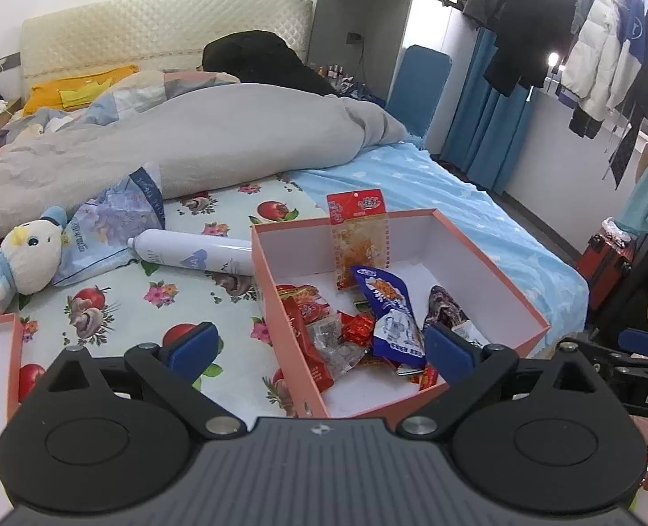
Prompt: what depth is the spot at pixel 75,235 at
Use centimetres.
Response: 45.1 cm

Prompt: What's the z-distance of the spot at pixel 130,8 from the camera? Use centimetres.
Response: 116.2 cm

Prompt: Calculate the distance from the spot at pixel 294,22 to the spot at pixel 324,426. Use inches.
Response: 87.7 in

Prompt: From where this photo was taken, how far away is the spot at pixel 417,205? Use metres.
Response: 0.801 m

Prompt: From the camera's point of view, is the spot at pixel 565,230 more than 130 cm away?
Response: yes

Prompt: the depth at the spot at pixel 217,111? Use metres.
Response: 0.821 m

